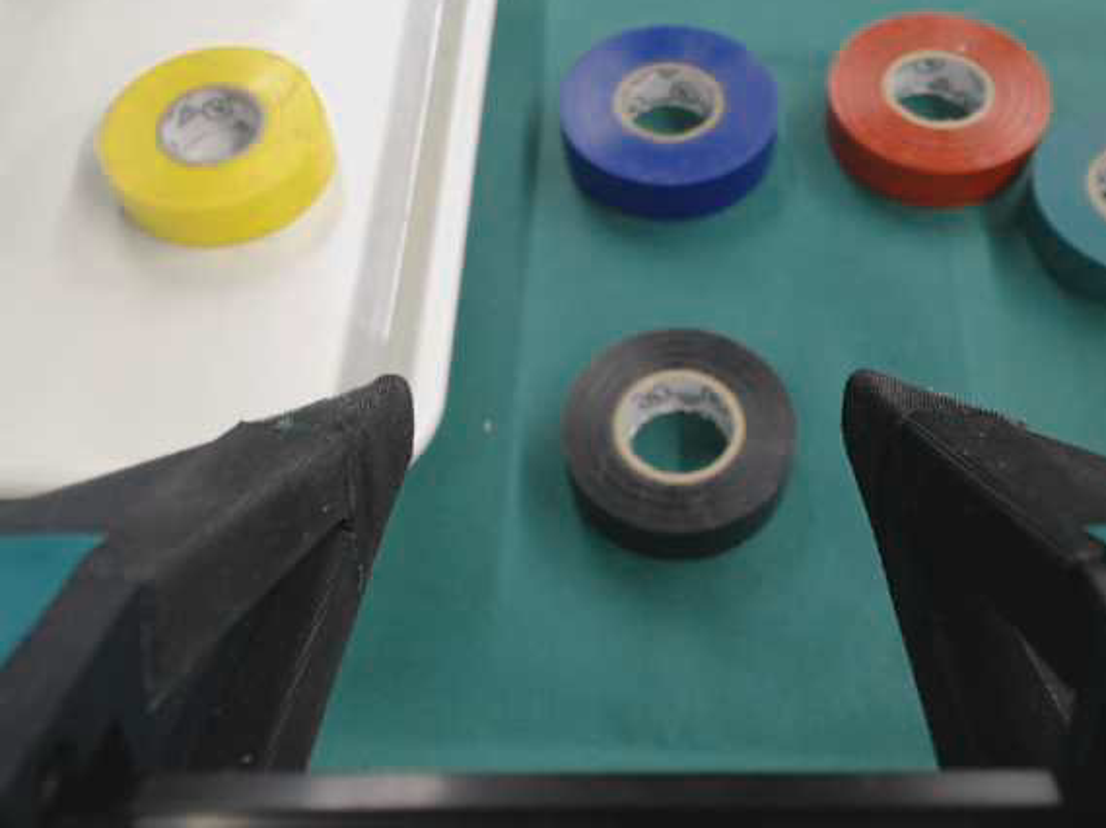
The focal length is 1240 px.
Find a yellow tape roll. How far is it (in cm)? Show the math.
Position in the image: (214, 148)
Opposite edges: (111, 182), (323, 111)
Size in the image = √((323 - 111)² + (182 - 111)²) = 224 px
Physical size ≈ 7.2 cm
Depth = focal length × physical size / size in the image = 1240 × 7.2 / 224 = 39.9 cm
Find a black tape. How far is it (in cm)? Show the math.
Position in the image: (654, 512)
Opposite edges: (564, 444), (794, 444)
Size in the image = 794 - 564 = 230 px
Physical size ≈ 6.4 cm
Depth = focal length × physical size / size in the image = 1240 × 6.4 / 230 = 34.5 cm
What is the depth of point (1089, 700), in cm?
9.8
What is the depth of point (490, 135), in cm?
43.7
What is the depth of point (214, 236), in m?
0.403
